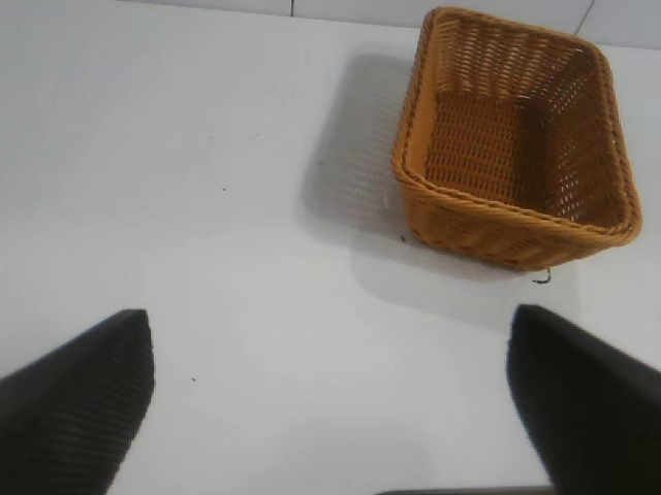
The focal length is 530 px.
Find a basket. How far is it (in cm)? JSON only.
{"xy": [511, 223], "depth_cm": 39.1}
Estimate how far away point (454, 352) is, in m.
0.409
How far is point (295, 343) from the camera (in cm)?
39.4
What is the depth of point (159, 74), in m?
0.578
